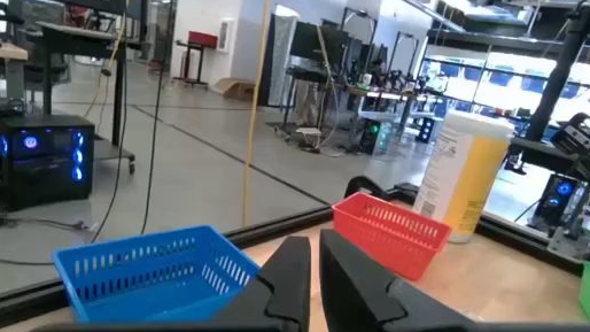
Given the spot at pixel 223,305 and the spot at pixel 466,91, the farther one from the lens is the spot at pixel 466,91.
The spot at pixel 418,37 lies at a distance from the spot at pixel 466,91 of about 1.0 m.
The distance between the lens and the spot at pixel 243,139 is 4.1 m.
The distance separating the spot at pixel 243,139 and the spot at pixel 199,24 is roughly 2.6 m.
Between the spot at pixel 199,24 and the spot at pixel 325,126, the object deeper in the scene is the spot at pixel 199,24.
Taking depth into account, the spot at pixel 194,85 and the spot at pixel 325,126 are 2.6 m apart.
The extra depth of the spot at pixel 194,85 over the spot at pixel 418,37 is 1.2 m.
